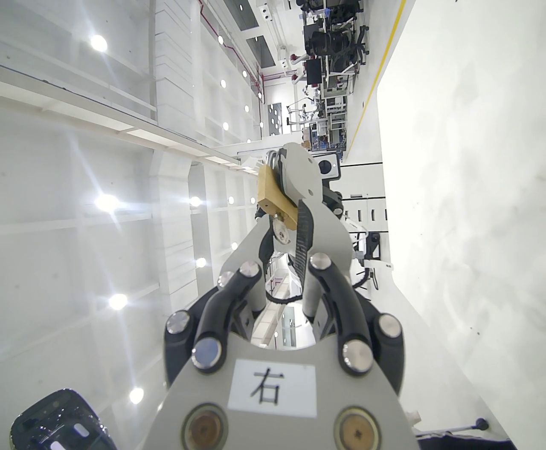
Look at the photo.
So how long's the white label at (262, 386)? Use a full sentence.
Tip to tip, the white label at (262, 386) measures about 2.6 centimetres.
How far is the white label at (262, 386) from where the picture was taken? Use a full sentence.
The range from the camera to the white label at (262, 386) is 6.0 centimetres.
